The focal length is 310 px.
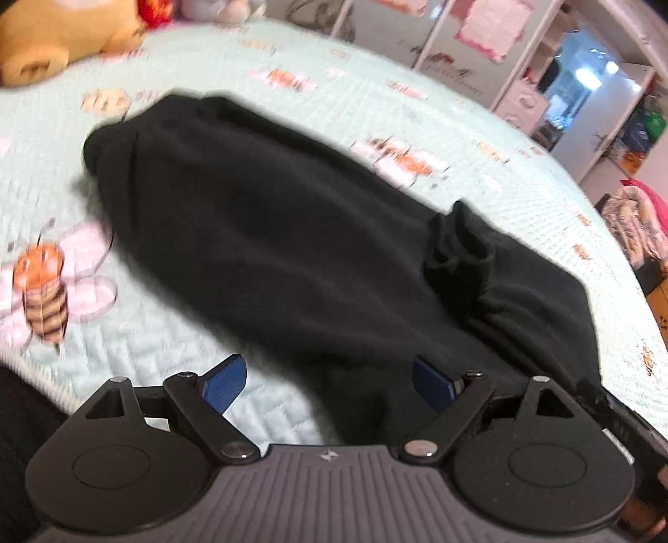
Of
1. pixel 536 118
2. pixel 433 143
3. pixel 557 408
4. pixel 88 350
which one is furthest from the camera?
pixel 536 118

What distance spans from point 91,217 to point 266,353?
18.1cm

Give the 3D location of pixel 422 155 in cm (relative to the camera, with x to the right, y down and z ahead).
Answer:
(16.0, -21.8, 48.0)

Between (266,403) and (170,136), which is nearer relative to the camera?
(266,403)

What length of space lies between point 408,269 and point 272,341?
0.125 m

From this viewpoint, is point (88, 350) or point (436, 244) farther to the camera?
point (436, 244)

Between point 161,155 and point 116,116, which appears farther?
point 116,116

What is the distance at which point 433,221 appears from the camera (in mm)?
310

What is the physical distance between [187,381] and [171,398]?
0.54 inches

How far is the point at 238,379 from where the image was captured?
122 mm

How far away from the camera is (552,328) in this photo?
0.277m

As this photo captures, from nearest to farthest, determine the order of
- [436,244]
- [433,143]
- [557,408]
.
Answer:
[557,408], [436,244], [433,143]

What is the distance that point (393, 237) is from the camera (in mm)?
262

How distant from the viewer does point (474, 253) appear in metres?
0.250

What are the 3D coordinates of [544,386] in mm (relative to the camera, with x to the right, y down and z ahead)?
(69, 33, 77)

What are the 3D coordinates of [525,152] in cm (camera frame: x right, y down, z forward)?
(77.9, -51.8, 96.6)

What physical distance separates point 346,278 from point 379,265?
32 millimetres

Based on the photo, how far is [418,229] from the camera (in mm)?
292

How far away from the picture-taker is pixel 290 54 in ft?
2.250

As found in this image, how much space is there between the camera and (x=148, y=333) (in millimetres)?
164

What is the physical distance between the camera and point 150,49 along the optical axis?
47.3 cm

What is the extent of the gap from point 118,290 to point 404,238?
0.235 metres

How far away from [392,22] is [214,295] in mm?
2427
